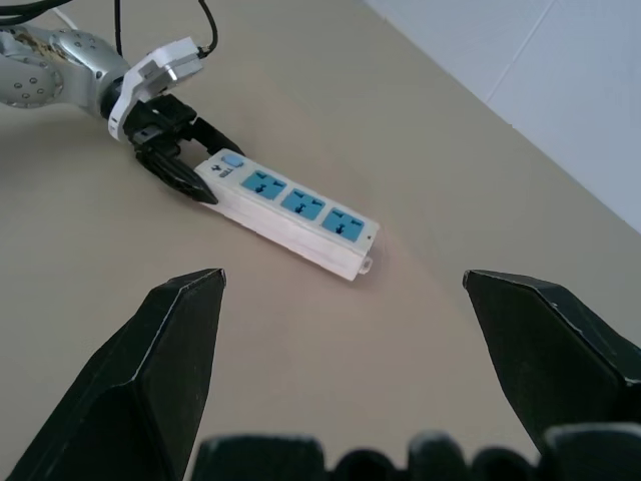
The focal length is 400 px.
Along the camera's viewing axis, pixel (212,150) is 0.41 meters out.
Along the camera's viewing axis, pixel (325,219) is 0.38 meters out.
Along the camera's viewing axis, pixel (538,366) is 0.07 meters out.
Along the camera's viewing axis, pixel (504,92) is 0.69 meters out.
